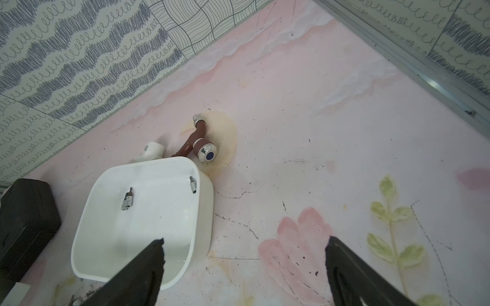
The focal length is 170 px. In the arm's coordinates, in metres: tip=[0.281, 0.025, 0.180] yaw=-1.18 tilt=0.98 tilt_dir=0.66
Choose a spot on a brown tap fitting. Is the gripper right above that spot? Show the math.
Brown tap fitting: at (205, 150)
Going straight down, the gripper lands at: (287, 244)
Error right in the image ≈ -0.123 m
Error up in the image ≈ 0.135 m
Image right, in the arm's axes = (cos(yaw), sin(yaw)) = (cos(-1.18), sin(-1.18)) = (0.381, -0.925)
Image up, in the arm's axes = (-sin(yaw), cos(yaw)) = (0.925, 0.381)
Move = error right × image right + error up × image up = -0.123 × (0.381, -0.925) + 0.135 × (0.925, 0.381) = (0.078, 0.165) m
Goal = tip + move = (0.281, 0.025) + (0.078, 0.165) = (0.359, 0.190) m
Distance to move = √(0.078² + 0.165²) = 0.183 m
Lined up (within 0.02 m)? 0.183 ≥ 0.02, so no
